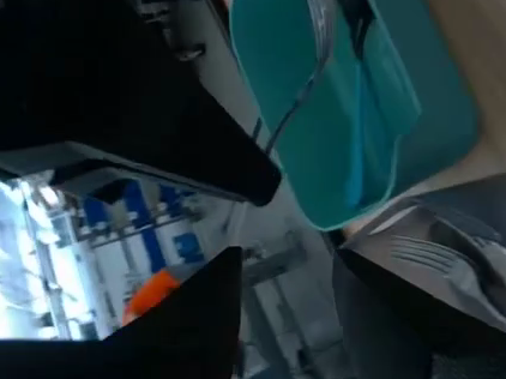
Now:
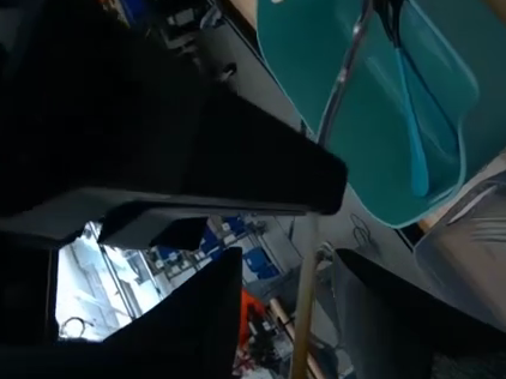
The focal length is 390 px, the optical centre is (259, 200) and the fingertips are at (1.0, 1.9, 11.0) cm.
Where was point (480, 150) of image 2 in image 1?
[409, 172]
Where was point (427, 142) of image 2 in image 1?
[367, 157]
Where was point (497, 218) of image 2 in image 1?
[413, 239]
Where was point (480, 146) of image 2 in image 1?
[409, 169]
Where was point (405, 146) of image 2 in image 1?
[347, 157]
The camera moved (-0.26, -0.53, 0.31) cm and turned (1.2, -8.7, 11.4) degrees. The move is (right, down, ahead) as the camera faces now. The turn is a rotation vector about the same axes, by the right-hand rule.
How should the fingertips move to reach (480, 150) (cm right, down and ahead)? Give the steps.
In image 1: (409, 172)
Lens distortion: small
With the camera's turn undone = (409, 172) rotated by (-1.2, 8.7, -11.4) degrees = (472, 141)
Disparity in y = 141 − 150 = -9 px, too small to triangulate
Estimated depth ≈ 18.9 cm
Right of the camera = (x − centre x) × depth / focal length = (480 − 259) × 18.9 / 390 = 10.7 cm
Down from the camera = (y − centre y) × depth / focal length = (150 − 200) × 18.9 / 390 = -2.4 cm
Offset = (right, down, depth) − fingertips = (10.7, -2.4, 18.9) − (1.0, 1.9, 11.0) = (9.7, -4.3, 7.9) cm
Would closing now pinch that exact spot? no
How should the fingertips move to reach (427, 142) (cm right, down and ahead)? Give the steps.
In image 1: (367, 157)
Lens distortion: small
With the camera's turn undone = (367, 157) rotated by (-1.2, 8.7, -11.4) degrees = (423, 135)
Disparity in y = 135 − 142 = -7 px, too small to triangulate
Estimated depth ≈ 31.4 cm
Right of the camera ≈ 13.7 cm
Down from the camera ≈ -4.7 cm
Offset = (right, down, depth) − fingertips = (13.7, -4.7, 31.4) − (1.0, 1.9, 11.0) = (12.7, -6.6, 20.4) cm
Would closing now pinch that exact spot? no
